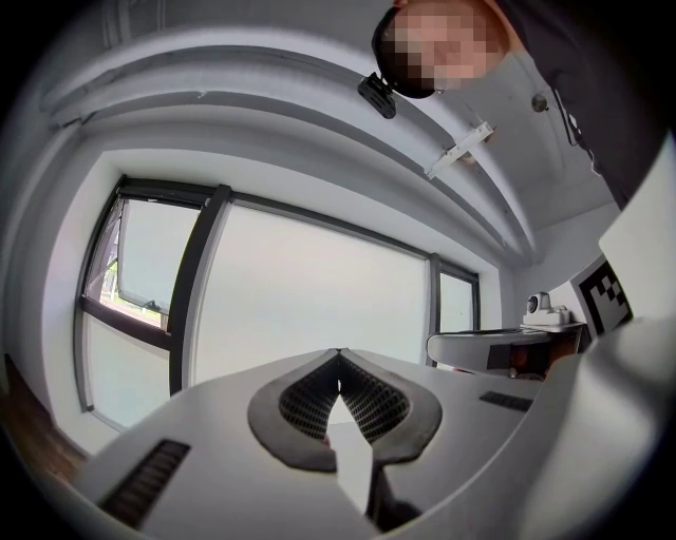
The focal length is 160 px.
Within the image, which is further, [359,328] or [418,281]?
[418,281]

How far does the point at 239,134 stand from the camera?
0.56 m

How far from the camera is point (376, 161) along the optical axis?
2.597 ft

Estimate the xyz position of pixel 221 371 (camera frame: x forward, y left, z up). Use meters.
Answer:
(0.643, 0.618, -0.531)

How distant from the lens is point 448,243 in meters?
1.06

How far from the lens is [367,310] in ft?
3.41

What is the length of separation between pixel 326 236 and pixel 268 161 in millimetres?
550

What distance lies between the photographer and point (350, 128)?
62.5 centimetres

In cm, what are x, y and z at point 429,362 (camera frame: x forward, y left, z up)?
(110.7, -74.1, -75.3)

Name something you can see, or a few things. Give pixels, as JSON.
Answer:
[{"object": "big window", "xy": [307, 307]}]

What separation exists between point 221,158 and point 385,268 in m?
1.18

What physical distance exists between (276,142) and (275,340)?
1014 millimetres

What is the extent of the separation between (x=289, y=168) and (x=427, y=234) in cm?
93.7

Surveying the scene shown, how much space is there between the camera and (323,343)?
0.89 m

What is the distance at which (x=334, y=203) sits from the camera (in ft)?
2.75

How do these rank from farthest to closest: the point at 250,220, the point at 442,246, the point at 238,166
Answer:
1. the point at 442,246
2. the point at 250,220
3. the point at 238,166

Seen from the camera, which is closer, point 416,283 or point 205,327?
point 205,327

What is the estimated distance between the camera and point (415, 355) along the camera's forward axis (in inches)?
44.93
